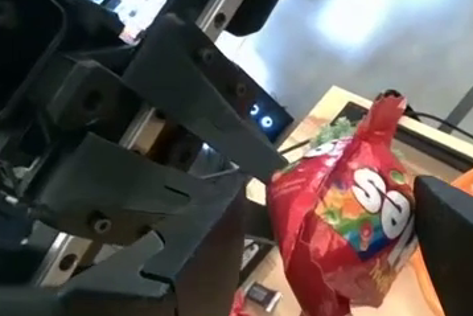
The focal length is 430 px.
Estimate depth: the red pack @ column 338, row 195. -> ~10.2 centimetres
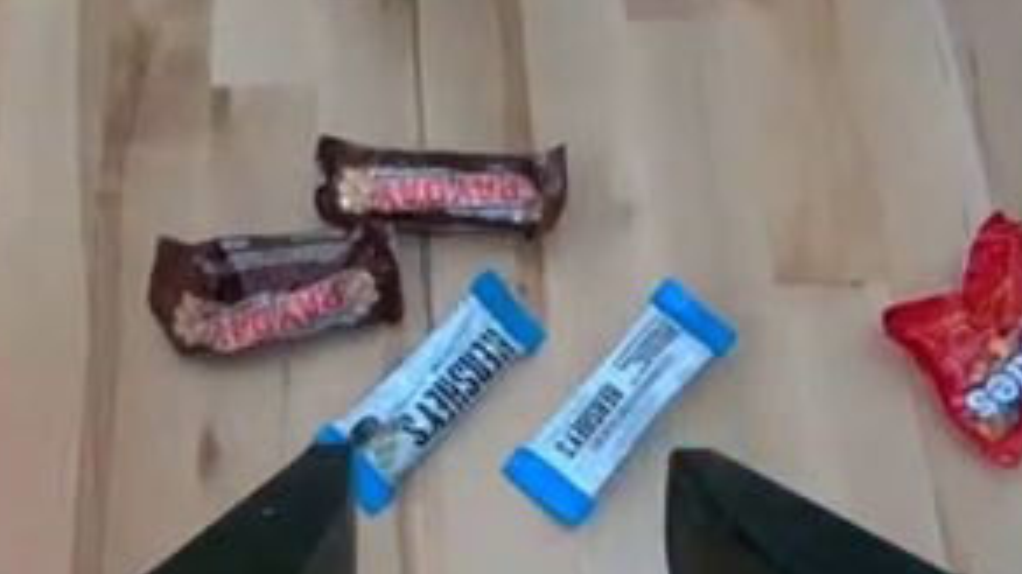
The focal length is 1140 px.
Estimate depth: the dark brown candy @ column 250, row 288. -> ~41.7 centimetres
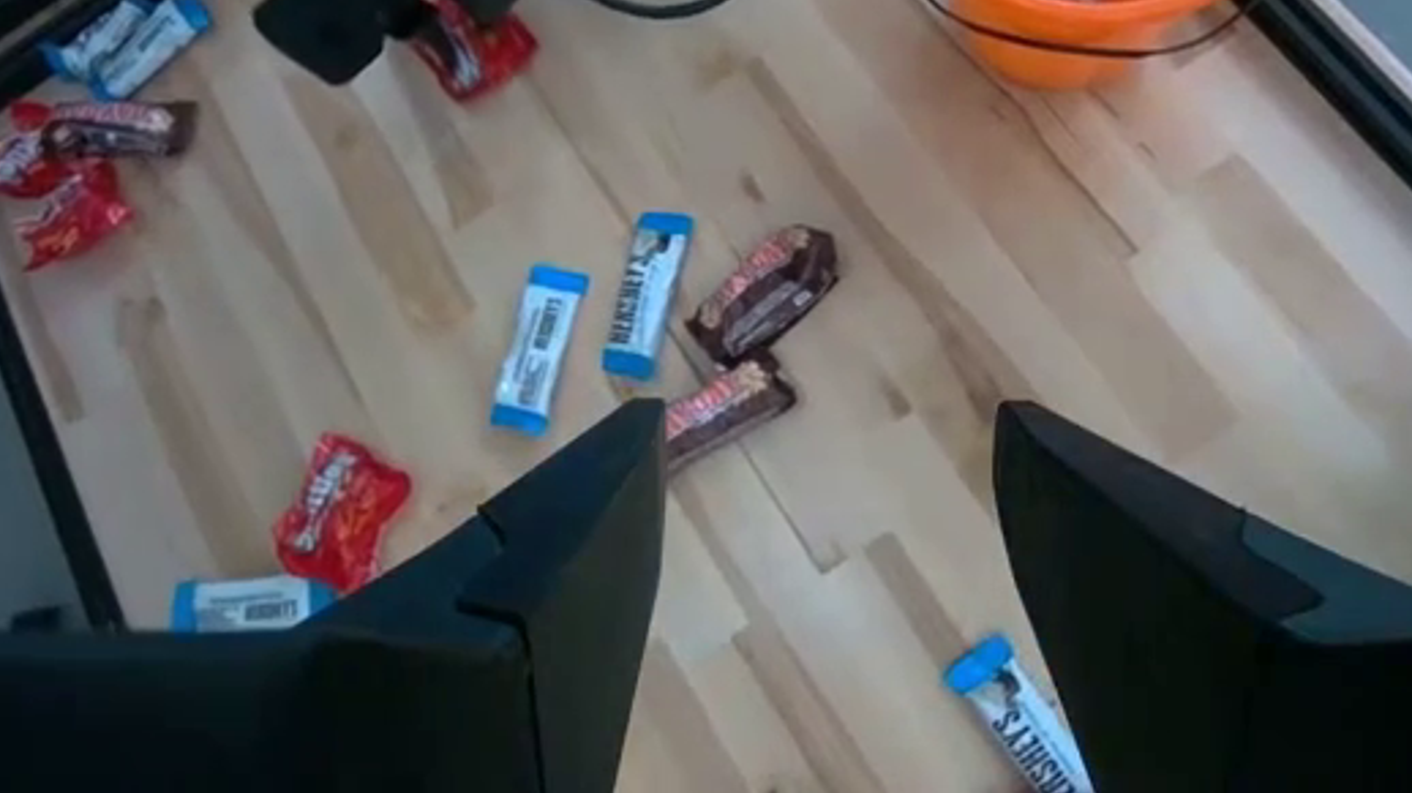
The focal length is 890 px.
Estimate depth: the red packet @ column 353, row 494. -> ~48.8 centimetres
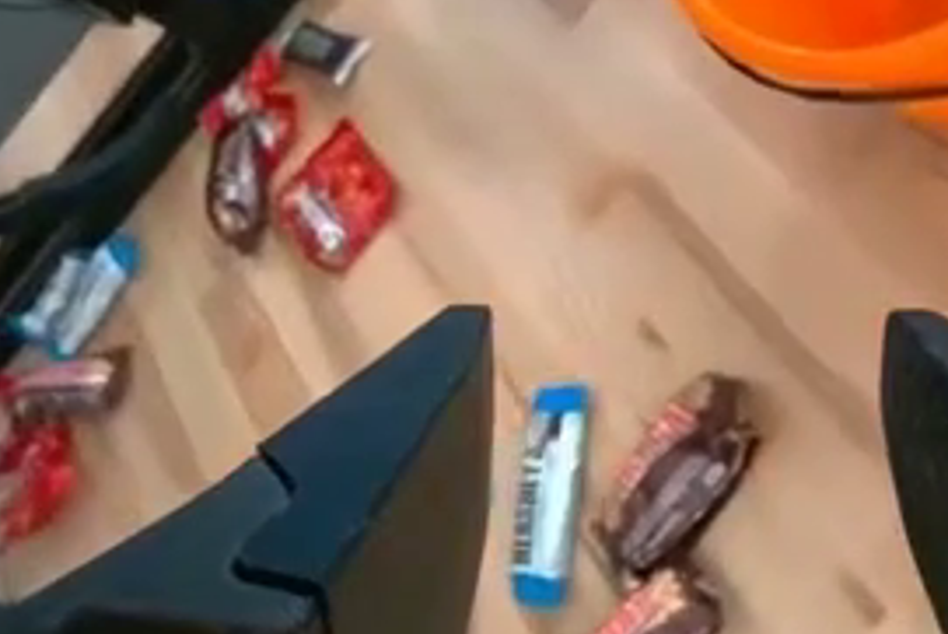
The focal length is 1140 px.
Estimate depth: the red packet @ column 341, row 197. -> ~65.3 centimetres
